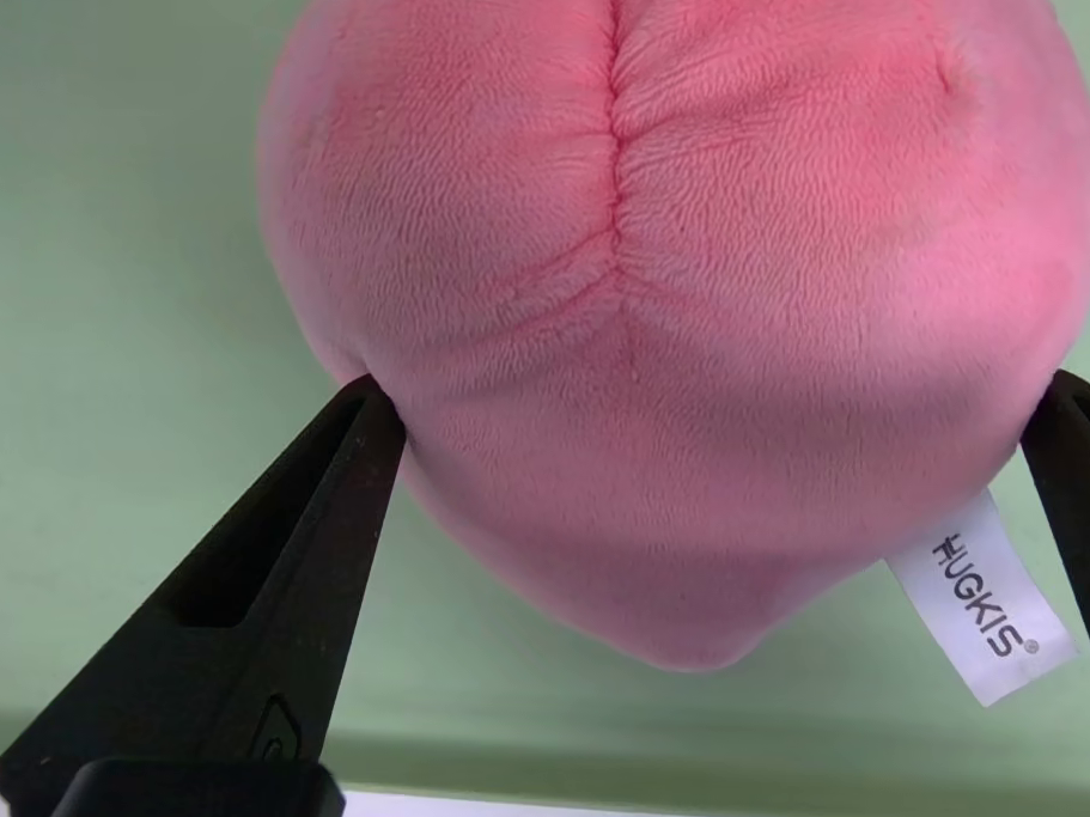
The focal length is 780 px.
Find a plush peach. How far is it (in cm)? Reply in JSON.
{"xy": [682, 314], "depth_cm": 8.3}
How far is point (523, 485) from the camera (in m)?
0.102
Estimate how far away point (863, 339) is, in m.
0.084
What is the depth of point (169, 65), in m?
0.158
